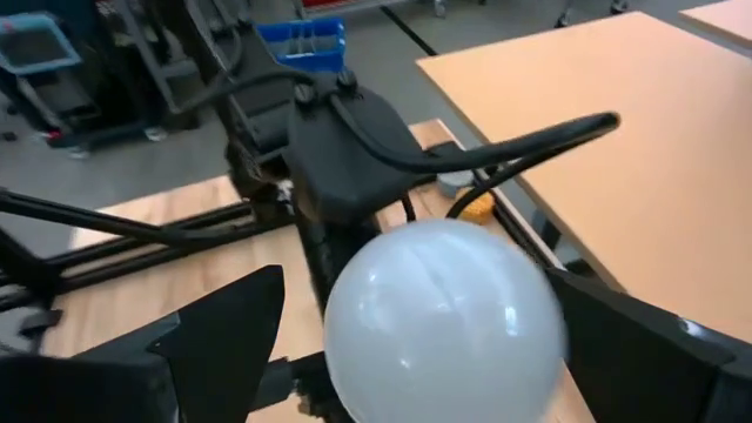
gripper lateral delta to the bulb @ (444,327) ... Right: 0.005m.
